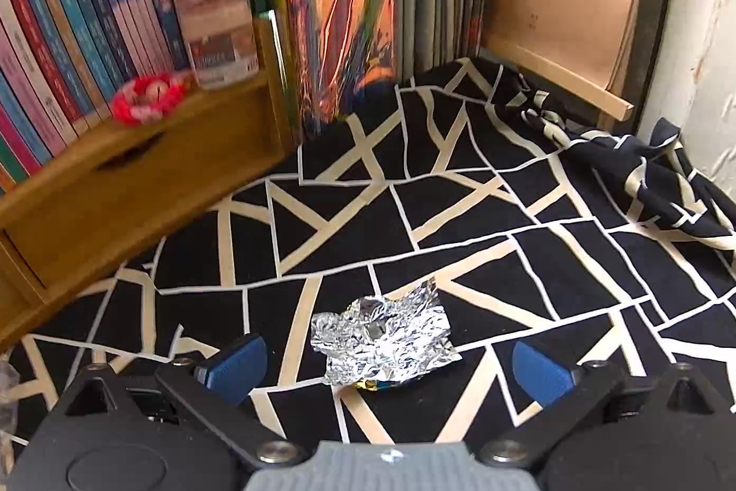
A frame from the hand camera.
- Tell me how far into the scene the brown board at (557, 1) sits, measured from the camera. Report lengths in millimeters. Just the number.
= 264
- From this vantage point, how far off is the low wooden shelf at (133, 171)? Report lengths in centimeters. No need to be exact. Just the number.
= 23
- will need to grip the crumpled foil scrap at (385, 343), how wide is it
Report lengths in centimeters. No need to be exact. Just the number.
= 6
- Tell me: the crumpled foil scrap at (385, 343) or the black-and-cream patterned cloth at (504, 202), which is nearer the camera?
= crumpled foil scrap
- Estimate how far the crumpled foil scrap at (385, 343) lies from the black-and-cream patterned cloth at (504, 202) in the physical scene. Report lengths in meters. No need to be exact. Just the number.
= 0.14
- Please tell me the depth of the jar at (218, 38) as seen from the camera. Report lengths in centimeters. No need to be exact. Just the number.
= 21
